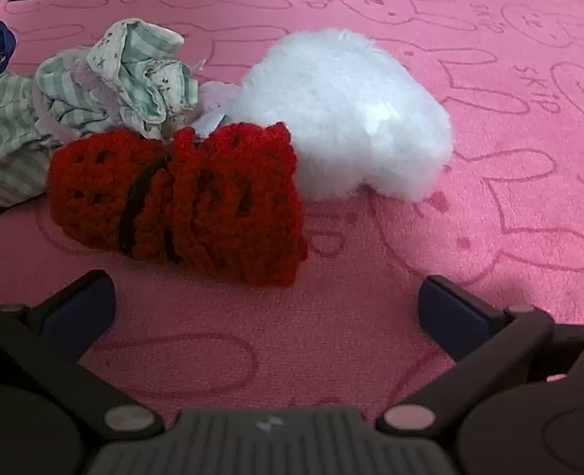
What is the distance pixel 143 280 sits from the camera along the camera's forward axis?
160 mm

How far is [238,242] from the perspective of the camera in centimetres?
13.4

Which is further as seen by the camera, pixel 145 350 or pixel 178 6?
pixel 178 6

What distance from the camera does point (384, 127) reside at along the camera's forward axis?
167 mm

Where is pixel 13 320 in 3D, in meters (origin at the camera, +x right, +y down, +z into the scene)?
(-0.053, 0.018, 0.080)

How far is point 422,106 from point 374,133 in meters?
0.03

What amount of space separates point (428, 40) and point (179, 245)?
0.24 metres

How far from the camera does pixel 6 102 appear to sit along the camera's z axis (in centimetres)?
15.5

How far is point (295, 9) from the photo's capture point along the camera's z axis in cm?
30.5

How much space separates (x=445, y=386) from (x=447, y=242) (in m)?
0.12

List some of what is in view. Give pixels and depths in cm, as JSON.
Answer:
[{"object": "white plush pouch", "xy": [348, 126], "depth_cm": 16.4}, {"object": "green pouch", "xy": [84, 109], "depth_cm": 14.6}, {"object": "red crochet pouch", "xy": [180, 203], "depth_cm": 13.2}]

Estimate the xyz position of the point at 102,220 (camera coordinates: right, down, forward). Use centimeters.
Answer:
(-5.7, -0.4, 13.8)

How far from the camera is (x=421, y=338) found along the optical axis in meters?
0.15

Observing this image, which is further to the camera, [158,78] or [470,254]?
[470,254]

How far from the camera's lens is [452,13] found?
1.070 ft

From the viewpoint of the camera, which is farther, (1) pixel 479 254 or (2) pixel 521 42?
(2) pixel 521 42

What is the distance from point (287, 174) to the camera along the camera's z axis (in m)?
0.13

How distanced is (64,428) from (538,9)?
17.86 inches
